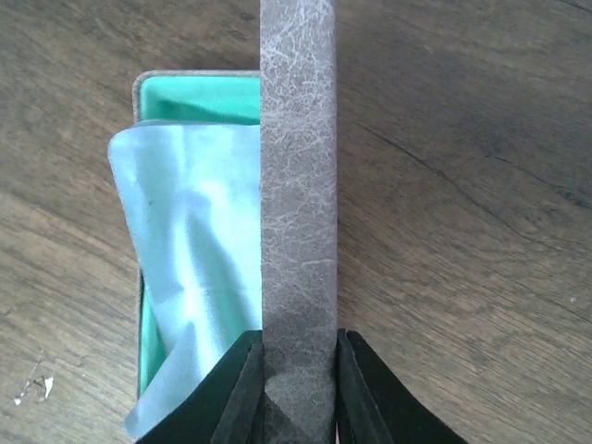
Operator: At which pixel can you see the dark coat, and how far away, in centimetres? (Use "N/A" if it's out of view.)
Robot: N/A
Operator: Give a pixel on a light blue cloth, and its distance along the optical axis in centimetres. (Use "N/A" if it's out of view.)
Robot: (199, 240), 14.7 centimeters
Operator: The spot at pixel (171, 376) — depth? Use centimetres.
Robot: 14.1
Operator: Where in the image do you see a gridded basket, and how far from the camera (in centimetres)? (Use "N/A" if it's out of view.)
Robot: N/A
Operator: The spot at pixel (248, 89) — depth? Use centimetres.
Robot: 14.7
